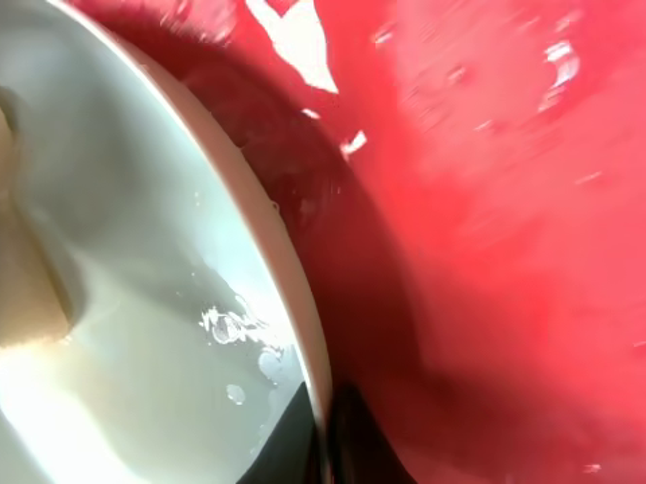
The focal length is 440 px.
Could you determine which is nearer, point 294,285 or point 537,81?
point 537,81

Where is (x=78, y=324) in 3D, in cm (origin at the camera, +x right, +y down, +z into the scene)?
(-7.4, 2.5, 13.2)

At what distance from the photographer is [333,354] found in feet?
0.308

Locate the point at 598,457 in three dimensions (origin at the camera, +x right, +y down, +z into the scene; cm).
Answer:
(4.6, 3.6, 7.2)

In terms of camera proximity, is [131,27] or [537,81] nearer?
[537,81]

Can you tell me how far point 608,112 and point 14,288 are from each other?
149mm

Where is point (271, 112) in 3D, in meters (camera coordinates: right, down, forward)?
(-0.010, -0.026, 0.086)

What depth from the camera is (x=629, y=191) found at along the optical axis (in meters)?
0.061

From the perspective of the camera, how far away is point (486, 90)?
0.067m

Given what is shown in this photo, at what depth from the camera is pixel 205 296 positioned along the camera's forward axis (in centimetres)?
10.2

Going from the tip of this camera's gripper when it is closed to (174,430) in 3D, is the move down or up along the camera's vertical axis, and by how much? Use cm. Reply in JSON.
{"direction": "down", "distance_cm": 1.9}

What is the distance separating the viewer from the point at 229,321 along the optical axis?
0.101 m

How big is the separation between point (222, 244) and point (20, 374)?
121 millimetres

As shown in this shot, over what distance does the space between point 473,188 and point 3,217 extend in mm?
129

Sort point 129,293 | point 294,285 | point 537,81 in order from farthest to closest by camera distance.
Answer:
1. point 129,293
2. point 294,285
3. point 537,81

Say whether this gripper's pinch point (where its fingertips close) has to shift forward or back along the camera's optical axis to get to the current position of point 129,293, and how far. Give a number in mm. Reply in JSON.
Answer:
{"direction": "forward", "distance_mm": 22}

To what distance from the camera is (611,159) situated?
0.061 meters

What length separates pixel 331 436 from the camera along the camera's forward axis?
0.079 meters

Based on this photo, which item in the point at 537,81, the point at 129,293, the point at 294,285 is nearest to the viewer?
the point at 537,81

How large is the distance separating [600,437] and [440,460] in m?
0.030

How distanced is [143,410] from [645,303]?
0.126m

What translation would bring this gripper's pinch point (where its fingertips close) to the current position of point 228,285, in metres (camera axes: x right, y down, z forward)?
(-0.022, -0.025, 0.003)

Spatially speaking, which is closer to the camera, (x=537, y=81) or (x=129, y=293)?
(x=537, y=81)

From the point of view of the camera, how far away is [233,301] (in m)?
0.098

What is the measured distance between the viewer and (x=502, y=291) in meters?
0.073

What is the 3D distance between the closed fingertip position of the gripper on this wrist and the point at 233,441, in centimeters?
3.5
